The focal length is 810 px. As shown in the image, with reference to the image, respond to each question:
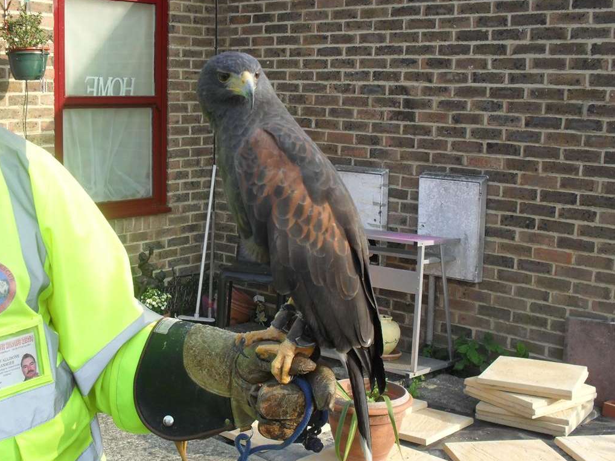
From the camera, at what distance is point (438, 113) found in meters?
6.10

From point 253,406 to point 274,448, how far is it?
145 millimetres

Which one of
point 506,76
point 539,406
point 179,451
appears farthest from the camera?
point 506,76

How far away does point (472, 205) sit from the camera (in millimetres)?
5956

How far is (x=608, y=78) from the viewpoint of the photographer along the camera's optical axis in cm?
532

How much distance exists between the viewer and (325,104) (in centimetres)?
671

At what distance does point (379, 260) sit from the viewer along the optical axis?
639 centimetres

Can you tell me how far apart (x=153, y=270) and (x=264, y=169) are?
14.4 feet

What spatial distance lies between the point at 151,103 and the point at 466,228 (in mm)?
2895

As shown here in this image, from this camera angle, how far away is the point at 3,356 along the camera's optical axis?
5.52 feet

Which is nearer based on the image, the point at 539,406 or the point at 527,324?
the point at 539,406

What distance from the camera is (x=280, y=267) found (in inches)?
107

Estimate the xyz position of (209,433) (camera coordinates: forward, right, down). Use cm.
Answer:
(201, -25, 51)

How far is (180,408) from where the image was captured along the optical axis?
1.98 metres

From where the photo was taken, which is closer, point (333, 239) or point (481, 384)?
point (333, 239)

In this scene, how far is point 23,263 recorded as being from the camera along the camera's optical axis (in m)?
1.70

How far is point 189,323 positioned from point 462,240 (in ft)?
13.8

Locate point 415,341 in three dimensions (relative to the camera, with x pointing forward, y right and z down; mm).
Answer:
(5741, 759, 779)

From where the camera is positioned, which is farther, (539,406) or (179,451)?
(539,406)

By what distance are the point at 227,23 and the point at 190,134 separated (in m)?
1.06

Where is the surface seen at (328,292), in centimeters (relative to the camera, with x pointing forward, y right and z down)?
(271, 7, 21)

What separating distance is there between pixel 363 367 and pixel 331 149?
4.04 m

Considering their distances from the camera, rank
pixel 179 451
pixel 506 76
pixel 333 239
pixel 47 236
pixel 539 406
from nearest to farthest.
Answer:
pixel 47 236, pixel 179 451, pixel 333 239, pixel 539 406, pixel 506 76
